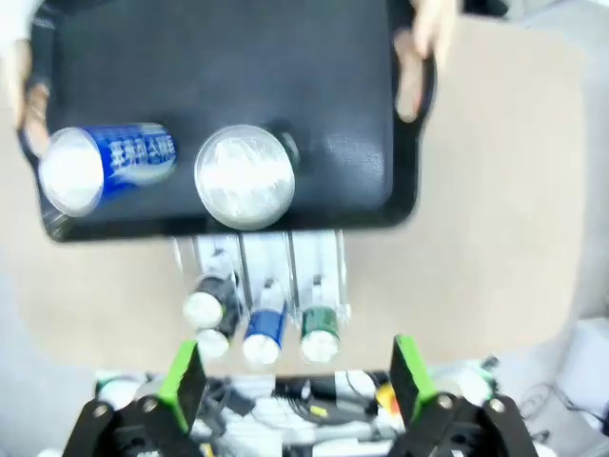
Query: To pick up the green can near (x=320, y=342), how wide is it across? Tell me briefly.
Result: The green can near (x=320, y=342): about 46 mm.
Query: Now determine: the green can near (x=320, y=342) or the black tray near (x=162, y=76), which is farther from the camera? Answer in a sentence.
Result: My answer is the green can.
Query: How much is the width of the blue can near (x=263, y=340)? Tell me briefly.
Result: 45 mm
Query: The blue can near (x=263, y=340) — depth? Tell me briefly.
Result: Roughly 416 mm from the viewpoint.
